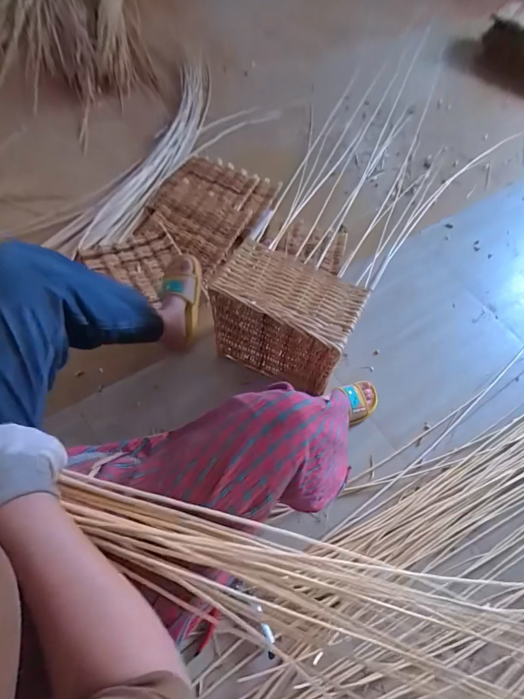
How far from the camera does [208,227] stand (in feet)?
4.105

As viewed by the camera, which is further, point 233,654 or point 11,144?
point 11,144

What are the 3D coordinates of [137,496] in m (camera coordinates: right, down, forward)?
(-0.142, 0.172, 0.423)

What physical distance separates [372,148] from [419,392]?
95.6 centimetres

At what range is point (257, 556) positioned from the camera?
0.417 meters

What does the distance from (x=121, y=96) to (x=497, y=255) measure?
5.033 ft

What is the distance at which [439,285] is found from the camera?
3.813ft

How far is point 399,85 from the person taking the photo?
1173mm

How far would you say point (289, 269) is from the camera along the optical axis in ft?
2.672

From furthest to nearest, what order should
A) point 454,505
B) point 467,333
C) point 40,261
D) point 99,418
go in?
point 467,333, point 99,418, point 454,505, point 40,261

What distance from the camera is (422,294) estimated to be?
1125 mm

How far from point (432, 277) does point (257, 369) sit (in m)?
0.649

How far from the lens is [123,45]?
1.764 meters

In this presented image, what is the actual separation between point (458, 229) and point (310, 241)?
1.796 feet

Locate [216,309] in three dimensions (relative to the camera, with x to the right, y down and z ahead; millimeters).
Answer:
(-100, -85, 859)

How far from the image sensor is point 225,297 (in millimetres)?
784

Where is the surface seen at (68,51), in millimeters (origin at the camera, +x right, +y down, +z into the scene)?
(-708, -1092, 1568)

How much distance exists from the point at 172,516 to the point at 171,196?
3.540 feet

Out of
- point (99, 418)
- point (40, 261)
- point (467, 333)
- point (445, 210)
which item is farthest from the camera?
point (445, 210)

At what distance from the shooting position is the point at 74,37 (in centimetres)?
149.6

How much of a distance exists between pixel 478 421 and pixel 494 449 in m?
0.085

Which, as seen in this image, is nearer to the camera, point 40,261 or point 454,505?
point 40,261

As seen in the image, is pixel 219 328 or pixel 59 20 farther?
pixel 59 20
